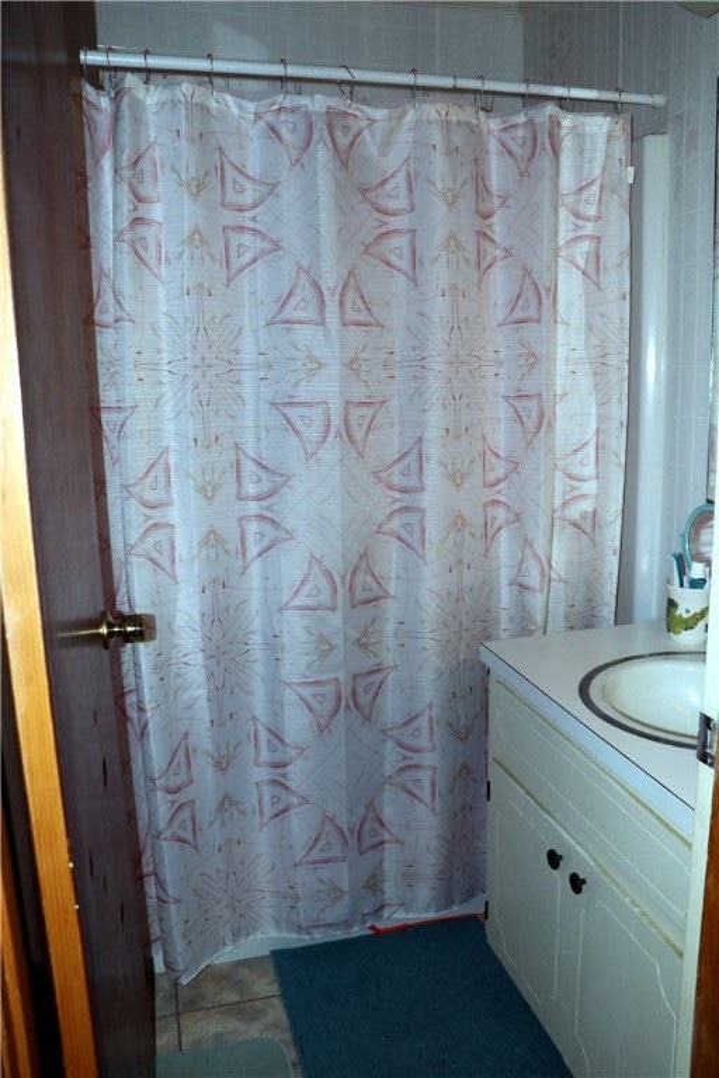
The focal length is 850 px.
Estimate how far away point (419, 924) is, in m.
2.107
